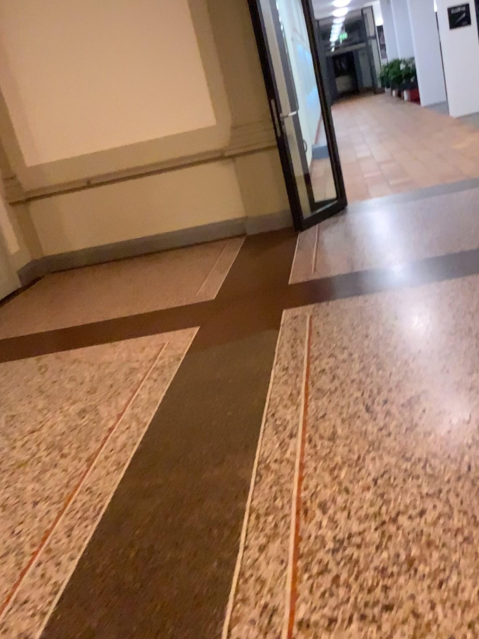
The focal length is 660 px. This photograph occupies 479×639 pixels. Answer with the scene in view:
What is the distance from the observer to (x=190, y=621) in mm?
1841

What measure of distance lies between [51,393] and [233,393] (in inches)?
47.0

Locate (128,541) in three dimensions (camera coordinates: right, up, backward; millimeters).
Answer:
(-375, -753, -2258)

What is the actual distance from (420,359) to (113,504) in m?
1.53

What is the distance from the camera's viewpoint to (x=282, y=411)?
2872mm

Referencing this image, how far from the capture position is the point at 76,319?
5.00 m

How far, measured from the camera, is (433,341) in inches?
127

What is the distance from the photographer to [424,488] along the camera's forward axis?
7.06ft

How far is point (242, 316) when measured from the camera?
14.0 ft

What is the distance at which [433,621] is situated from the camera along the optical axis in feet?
5.40

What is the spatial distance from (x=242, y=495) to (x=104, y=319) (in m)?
2.78

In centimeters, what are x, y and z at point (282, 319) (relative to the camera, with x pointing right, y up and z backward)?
(26, 0, -400)

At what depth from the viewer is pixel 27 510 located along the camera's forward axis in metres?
2.63

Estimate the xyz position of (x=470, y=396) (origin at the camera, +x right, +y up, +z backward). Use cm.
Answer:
(93, -31, -262)

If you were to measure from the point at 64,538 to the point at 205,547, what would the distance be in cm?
57

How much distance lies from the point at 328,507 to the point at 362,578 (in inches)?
13.8

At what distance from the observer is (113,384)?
3686 millimetres
